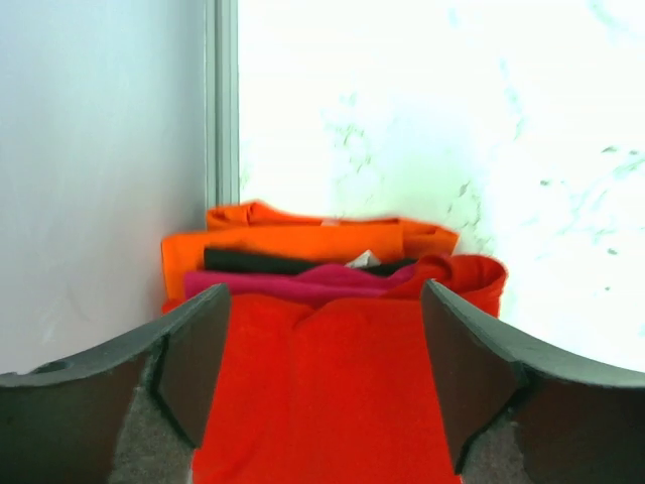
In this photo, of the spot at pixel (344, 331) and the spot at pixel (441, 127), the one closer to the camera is the spot at pixel (344, 331).
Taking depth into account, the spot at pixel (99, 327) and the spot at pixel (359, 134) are 11 inches apart.
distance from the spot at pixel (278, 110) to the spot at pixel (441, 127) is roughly 6 inches
